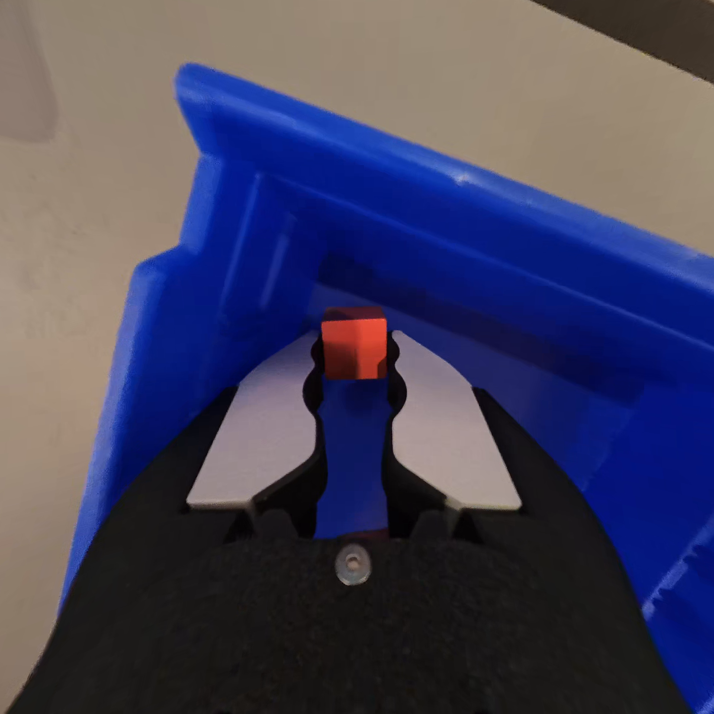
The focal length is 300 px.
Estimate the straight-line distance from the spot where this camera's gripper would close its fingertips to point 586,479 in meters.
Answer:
0.16

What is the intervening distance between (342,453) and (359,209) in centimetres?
13.7

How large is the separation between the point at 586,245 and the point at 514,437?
47mm

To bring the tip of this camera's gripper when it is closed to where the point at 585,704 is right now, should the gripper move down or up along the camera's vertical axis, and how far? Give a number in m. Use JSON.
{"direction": "down", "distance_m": 0.052}

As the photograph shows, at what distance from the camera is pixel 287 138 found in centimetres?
5.4

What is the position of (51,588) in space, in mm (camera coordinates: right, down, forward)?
(-215, 163, 211)

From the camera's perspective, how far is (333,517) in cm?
18.5

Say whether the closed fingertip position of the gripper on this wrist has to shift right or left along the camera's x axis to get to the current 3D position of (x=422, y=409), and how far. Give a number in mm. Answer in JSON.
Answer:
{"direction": "right", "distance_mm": 19}

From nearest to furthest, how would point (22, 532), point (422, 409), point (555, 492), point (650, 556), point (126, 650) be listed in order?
point (126, 650) → point (555, 492) → point (422, 409) → point (650, 556) → point (22, 532)

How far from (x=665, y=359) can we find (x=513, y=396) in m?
0.07

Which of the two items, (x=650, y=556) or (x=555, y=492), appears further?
(x=650, y=556)

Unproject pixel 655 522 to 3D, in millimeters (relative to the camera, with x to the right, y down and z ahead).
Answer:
(140, 78, 141)

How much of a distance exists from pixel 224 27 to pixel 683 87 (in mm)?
205

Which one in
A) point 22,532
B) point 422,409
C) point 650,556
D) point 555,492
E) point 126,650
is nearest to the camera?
point 126,650

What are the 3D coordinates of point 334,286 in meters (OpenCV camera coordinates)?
(-0.012, -0.037, 0.155)

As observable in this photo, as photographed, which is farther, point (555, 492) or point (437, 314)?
point (437, 314)

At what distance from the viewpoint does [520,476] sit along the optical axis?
2.66 inches

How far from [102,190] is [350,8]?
145mm

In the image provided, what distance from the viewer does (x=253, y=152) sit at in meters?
0.06

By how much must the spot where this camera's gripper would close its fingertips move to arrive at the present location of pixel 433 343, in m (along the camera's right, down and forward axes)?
(0.041, 0.002, 0.016)

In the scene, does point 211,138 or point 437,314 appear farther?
point 437,314

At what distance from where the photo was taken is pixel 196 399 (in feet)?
0.28

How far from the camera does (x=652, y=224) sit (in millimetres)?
144

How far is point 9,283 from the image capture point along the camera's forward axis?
16.5cm

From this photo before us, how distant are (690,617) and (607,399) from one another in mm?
91

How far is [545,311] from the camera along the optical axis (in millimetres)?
104

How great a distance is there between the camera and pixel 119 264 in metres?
0.16
